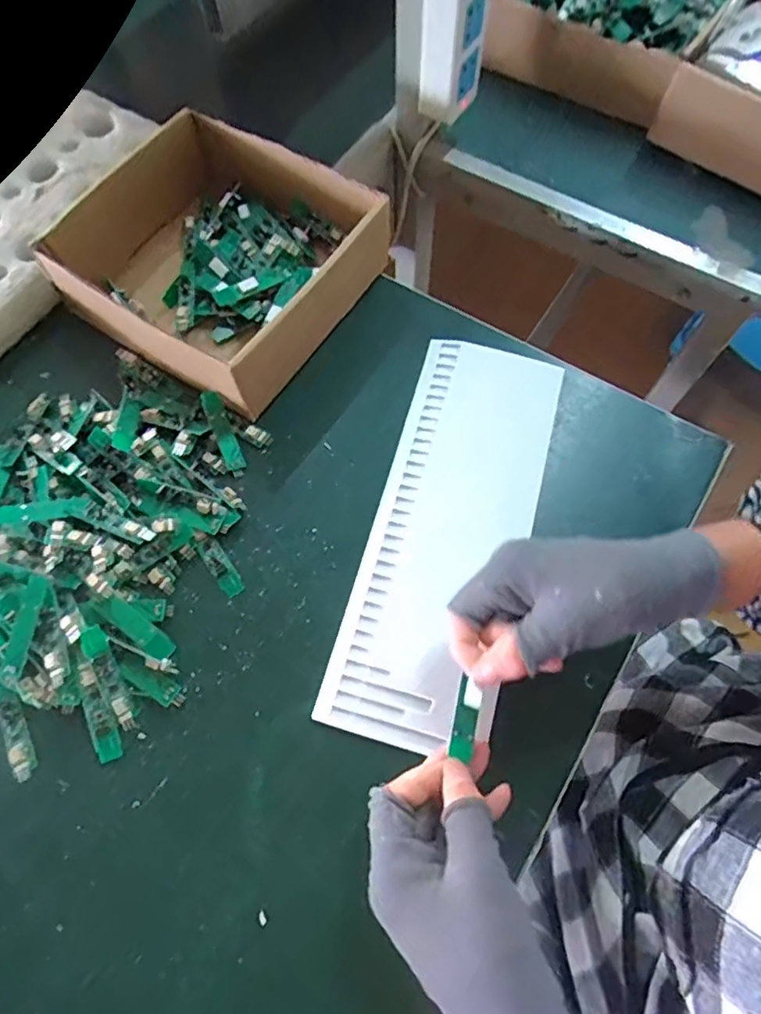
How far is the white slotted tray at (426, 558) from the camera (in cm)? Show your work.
Edge pixels: (504, 351), (380, 743)
Real span ≈ 29.1 cm
Span in the image = √((504 − 380)² + (743 − 351)²) = 411 px
Focal length ≈ 580 px
Depth = focal length × real span ÷ span in the image = 580 × 29.1 ÷ 411 = 41.1 cm
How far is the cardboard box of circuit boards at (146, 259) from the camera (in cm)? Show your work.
Edge pixels: (306, 157), (137, 355)
Real span ≈ 21.2 cm
Span in the image = √((306 − 137)² + (355 − 157)²) = 260 px
Depth = focal length × real span ÷ span in the image = 580 × 21.2 ÷ 260 = 47.3 cm
